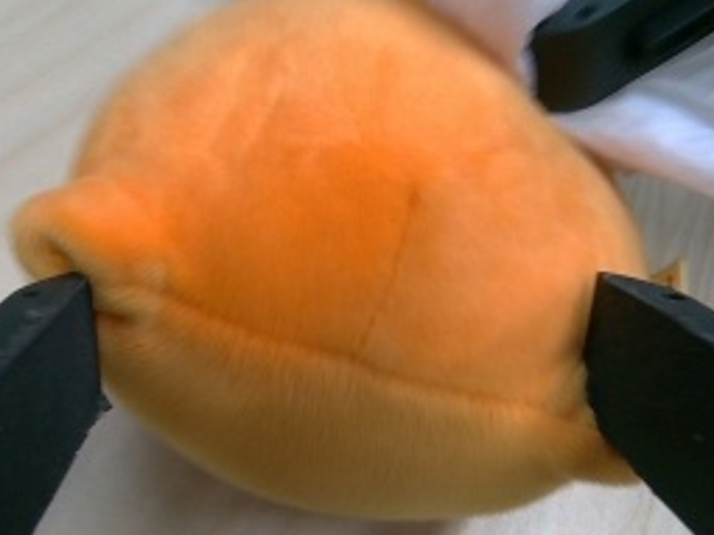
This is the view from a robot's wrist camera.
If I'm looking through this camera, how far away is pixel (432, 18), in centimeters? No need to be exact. Roughly 11 centimeters.
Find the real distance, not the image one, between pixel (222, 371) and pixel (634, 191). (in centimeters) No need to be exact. Somewhere around 22 centimeters.
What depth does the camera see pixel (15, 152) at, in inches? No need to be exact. Around 8 inches.
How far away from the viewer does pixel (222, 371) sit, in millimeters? Looks like 89 millimeters.
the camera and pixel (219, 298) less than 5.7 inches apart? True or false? True.
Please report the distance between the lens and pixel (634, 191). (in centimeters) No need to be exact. About 26 centimeters.
